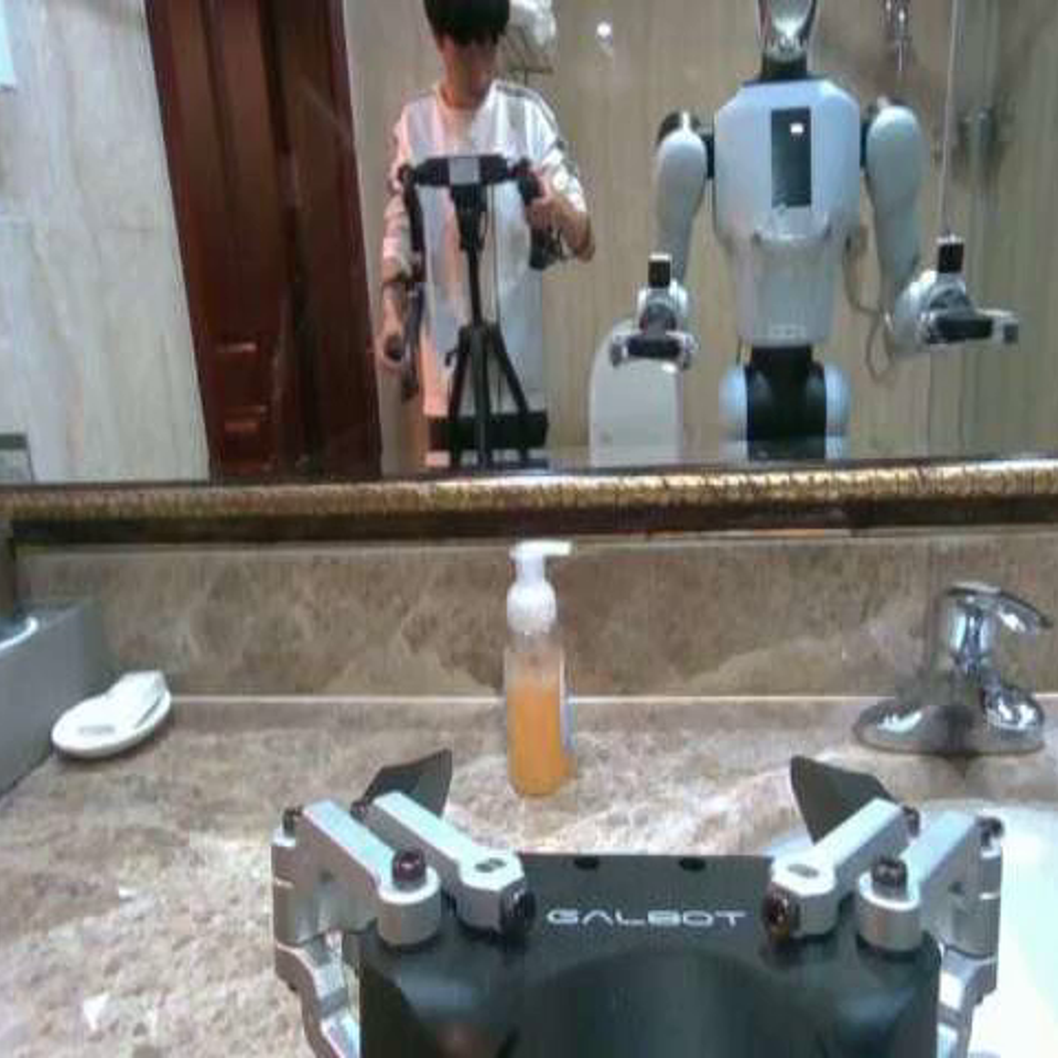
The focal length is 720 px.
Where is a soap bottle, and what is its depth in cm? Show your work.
Pixel: (536, 704)
Opposite edges: (503, 668), (567, 667)
Size in the image = √((567 − 503)² + (668 − 667)²) = 64 px
True size ≈ 5.1 cm
Depth = focal length × true size ÷ size in the image = 720 × 5.1 ÷ 64 = 57.4 cm
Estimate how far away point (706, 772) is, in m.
0.584
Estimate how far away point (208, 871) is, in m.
0.513
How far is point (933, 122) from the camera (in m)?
2.467
